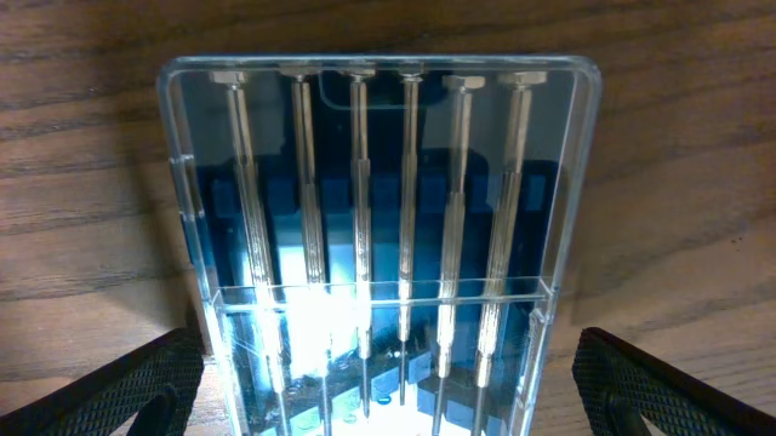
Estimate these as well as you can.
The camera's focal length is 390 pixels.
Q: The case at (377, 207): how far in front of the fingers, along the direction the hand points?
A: The case at (377, 207) is 0.6 cm ahead.
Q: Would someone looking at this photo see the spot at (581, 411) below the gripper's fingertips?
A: Yes.
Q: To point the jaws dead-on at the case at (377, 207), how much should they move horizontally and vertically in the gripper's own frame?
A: Go 0.1 cm to the left and 3.8 cm up.
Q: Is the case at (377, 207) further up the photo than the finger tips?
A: Yes.
